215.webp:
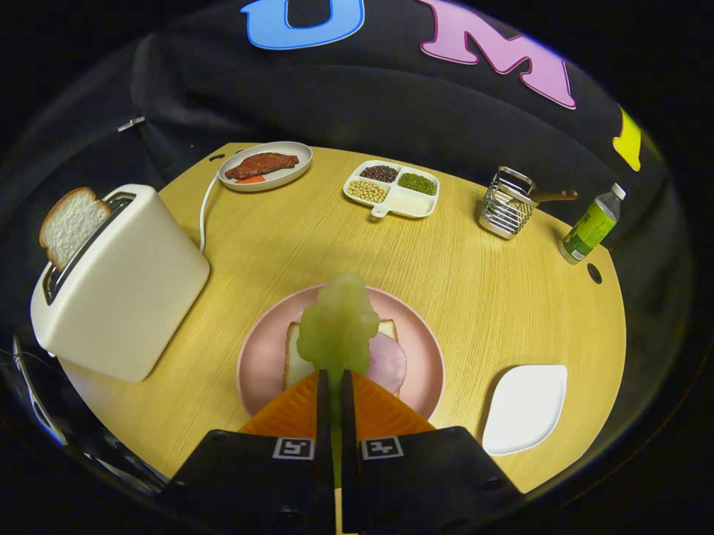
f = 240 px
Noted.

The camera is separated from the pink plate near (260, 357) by 206 millimetres.
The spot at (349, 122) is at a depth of 483 millimetres.
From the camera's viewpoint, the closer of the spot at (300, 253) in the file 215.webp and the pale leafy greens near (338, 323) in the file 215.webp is the pale leafy greens near (338, 323) in the file 215.webp.
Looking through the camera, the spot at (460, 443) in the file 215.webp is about 55 millimetres away.
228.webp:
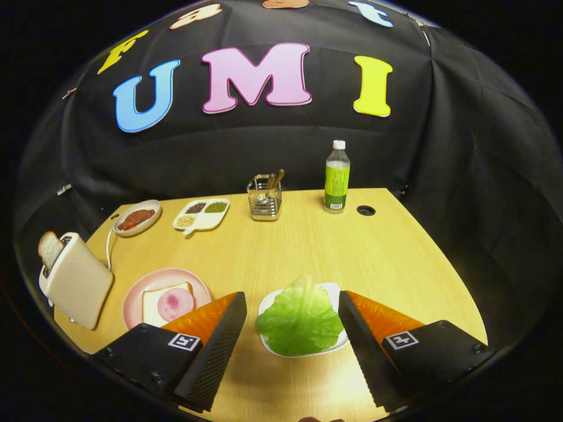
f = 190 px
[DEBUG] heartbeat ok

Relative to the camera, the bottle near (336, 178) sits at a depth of 445 millimetres.
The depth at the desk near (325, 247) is 397 millimetres.
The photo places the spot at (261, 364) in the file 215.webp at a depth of 202 millimetres.
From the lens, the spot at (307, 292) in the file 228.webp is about 264 millimetres away.
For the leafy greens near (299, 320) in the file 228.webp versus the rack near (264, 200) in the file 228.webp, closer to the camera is the leafy greens.
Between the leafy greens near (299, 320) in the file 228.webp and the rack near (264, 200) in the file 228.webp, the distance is 333 millimetres.
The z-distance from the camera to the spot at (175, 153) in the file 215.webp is 635 millimetres.
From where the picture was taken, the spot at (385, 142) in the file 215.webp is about 509 millimetres away.
